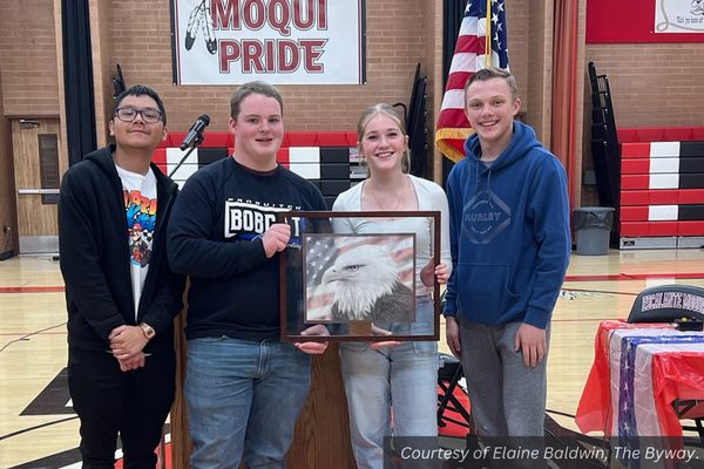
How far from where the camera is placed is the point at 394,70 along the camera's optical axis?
10109 mm

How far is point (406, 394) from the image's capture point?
1.93 metres

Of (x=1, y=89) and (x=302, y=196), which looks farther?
(x=1, y=89)

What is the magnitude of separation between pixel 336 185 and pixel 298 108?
5.23 feet

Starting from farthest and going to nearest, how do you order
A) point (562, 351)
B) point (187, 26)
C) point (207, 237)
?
point (187, 26) > point (562, 351) > point (207, 237)

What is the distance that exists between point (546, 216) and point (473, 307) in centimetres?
39

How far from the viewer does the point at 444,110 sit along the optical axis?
338 centimetres

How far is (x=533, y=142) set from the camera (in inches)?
80.0

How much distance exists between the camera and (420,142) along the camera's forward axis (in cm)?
984

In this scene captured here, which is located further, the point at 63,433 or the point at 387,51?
the point at 387,51

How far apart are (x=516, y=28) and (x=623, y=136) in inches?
101

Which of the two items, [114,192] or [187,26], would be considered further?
[187,26]

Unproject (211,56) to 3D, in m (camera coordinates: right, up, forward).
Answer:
(-2.27, 2.88, 9.69)

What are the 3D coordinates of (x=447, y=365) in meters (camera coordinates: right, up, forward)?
(0.46, -0.63, 2.90)

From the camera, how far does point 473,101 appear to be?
80.3 inches

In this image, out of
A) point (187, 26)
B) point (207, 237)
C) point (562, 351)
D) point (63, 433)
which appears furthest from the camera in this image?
point (187, 26)

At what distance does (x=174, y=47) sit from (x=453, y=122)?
762cm

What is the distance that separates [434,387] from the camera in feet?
6.51

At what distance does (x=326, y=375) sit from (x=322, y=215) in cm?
87

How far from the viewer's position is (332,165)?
9359 mm

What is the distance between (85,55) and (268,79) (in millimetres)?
2802

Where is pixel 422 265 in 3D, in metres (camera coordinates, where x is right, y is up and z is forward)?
(0.23, -0.10, 1.92)

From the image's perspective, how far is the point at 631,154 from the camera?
968cm
